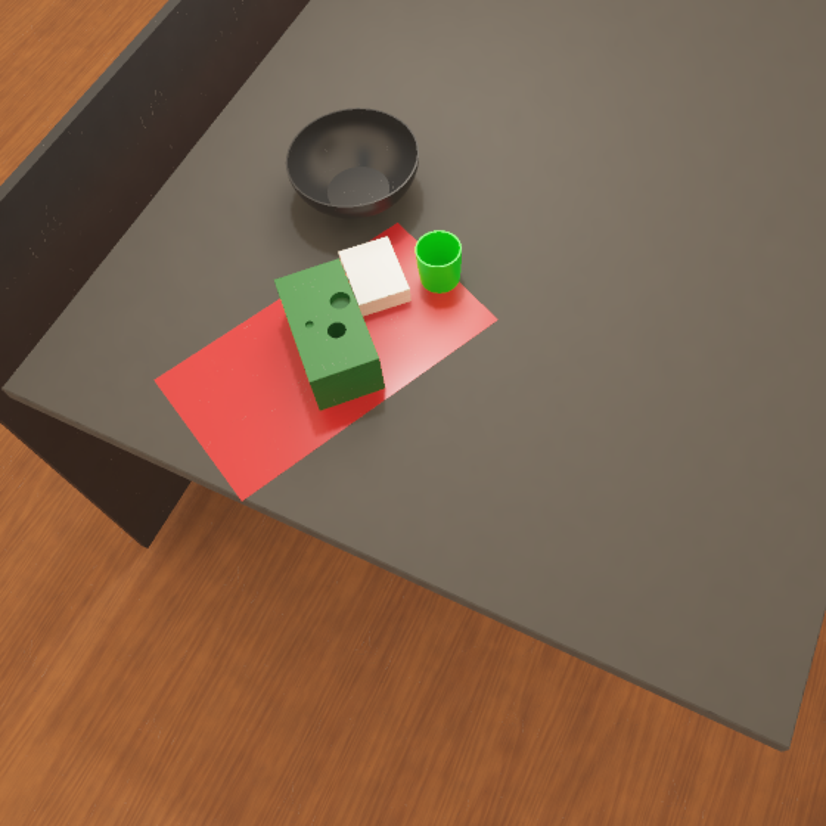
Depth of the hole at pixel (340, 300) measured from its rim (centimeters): 1.3
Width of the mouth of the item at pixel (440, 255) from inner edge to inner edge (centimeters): 6.1
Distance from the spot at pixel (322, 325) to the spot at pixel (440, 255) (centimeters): 23.2
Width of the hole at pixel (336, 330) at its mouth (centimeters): 2.5
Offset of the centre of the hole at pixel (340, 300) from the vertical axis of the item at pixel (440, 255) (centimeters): 16.1
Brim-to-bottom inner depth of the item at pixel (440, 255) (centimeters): 5.8
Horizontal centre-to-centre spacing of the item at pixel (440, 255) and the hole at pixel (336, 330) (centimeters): 19.4
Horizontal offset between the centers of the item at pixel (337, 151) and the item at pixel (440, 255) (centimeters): 21.2
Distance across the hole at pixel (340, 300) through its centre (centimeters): 2.8
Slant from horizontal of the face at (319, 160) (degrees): 47
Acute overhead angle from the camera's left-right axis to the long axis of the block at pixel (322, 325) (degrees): 70
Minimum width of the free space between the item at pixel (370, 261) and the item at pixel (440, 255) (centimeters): 2.2
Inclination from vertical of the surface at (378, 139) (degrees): 37
